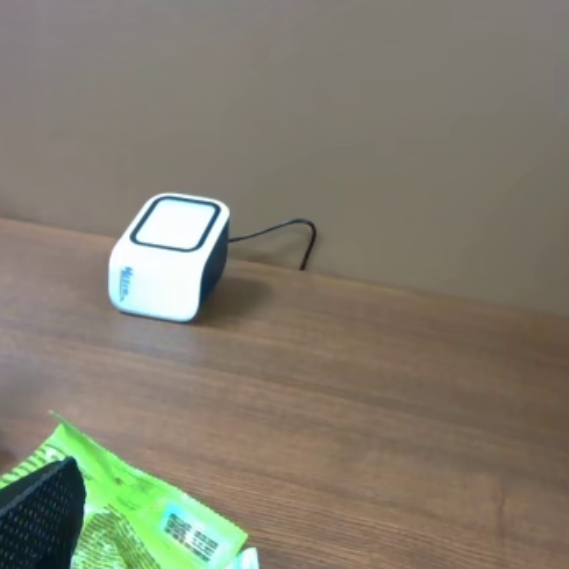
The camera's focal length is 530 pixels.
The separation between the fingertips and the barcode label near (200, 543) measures 201 millimeters.
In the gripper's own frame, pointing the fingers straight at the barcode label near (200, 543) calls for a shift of 69 millimeters left and 150 millimeters down.
